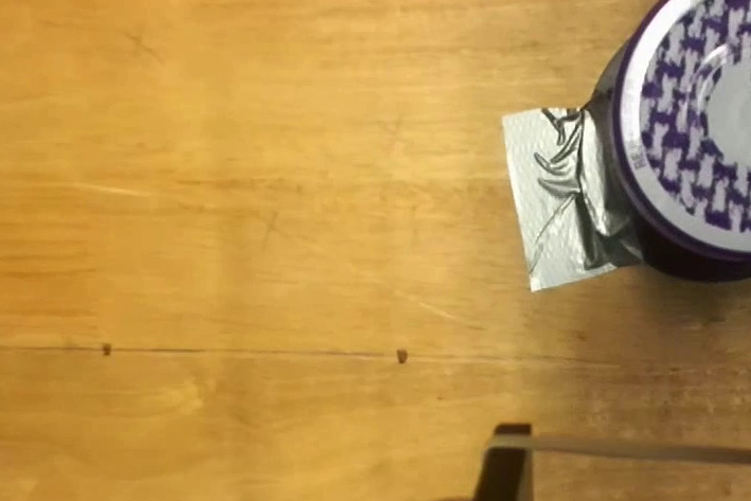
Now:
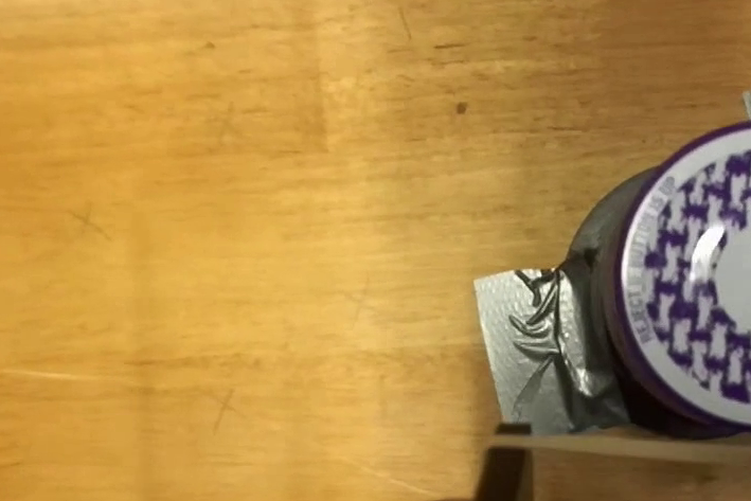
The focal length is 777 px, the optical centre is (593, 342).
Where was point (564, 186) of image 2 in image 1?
[592, 25]
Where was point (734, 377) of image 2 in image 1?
[718, 205]
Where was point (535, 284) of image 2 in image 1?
[560, 123]
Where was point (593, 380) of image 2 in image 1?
[611, 220]
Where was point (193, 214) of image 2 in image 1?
[236, 39]
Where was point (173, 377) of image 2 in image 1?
[223, 197]
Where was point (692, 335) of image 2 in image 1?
[682, 164]
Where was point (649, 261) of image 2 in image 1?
[646, 91]
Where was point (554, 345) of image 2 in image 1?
[576, 184]
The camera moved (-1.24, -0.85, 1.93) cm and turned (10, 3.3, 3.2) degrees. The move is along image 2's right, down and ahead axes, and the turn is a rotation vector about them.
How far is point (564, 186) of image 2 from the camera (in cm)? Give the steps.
In image 1: (592, 25)
Lens distortion: small
Corrected for the turn = (592, 25) rotated by (-10, -3.3, -3.2) degrees = (535, 175)
Parallax in x = 535 - 564 = -29 px
Pixels from centre = 535 - 593 = -58 px
Depth = (focal length × move right - pixels from centre × move ahead) / parallax = (777 × (-1.24) - (-58) × 1.93) / (-29) = (-963.48 - (-111.94)) / (-29) = -851.54 / (-29) = 29.4 cm
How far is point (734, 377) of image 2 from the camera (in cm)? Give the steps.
In image 1: (718, 205)
Lens distortion: small
Corrected for the turn = (718, 205) rotated by (-10, -3.3, -3.2) degrees = (667, 337)
Parallax in x = 667 - 734 = -67 px
Pixels from centre = 667 - 593 = 74 px
Depth = (focal length × move right - pixels from centre × move ahead) / parallax = (777 × (-1.24) - 74 × 1.93) / (-67) = (-963.48 - 142.82) / (-67) = -1106.3 / (-67) = 16.5 cm
